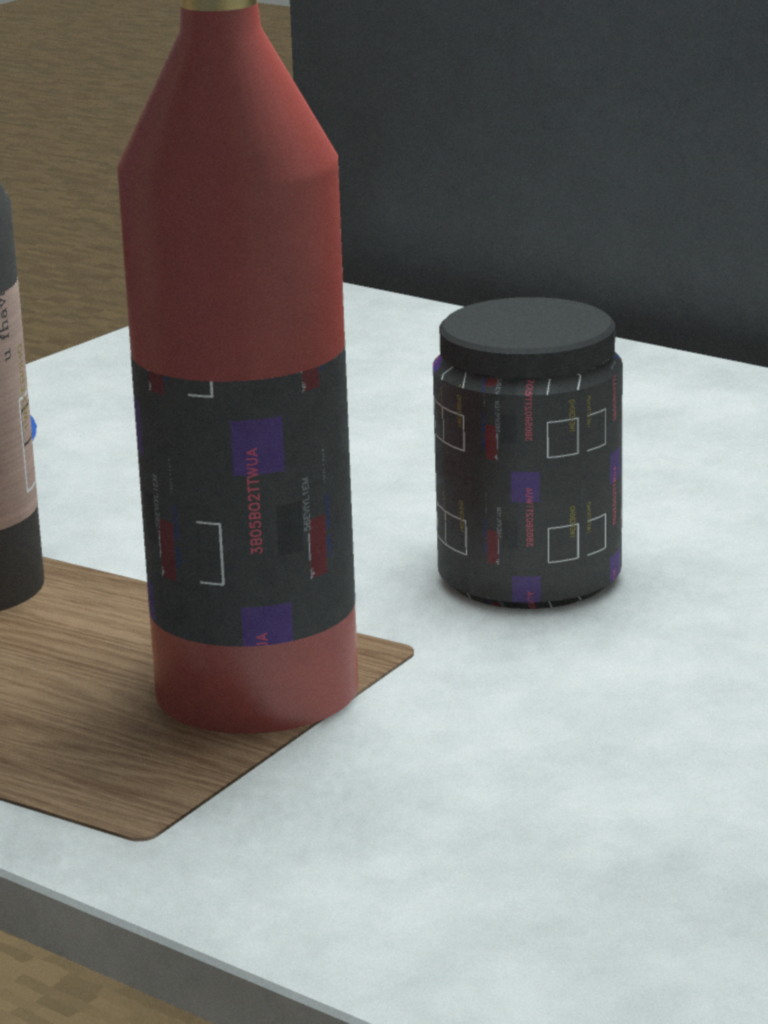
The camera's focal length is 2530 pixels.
The jar @ (528, 452) nearer to the lens than the point at (217, 275)? Answer yes or no.
Answer:
No.
Not the pixel distance, the real one: how far is the jar @ (528, 452) from the bottle @ (239, 384)? Use centimetres.
Answer:
18.3 centimeters.
Check: the bottle @ (239, 384) nearer than 70 centimeters to camera? Answer yes or no.
Answer:
No.
Is distance camera to the point at (425, 400) smaller than 230 centimeters? Answer yes or no.
Answer:
Yes.
Looking at this photo, what's the depth of the point at (222, 871)? Use centimetres.
Answer:
95.2 centimeters.
Estimate the distance between the camera and the point at (196, 102). Use centimetres.
Answer:
97.2 centimeters.
Find the depth of the point at (494, 400). Use centimetres.
Answer:
112.5 centimeters.
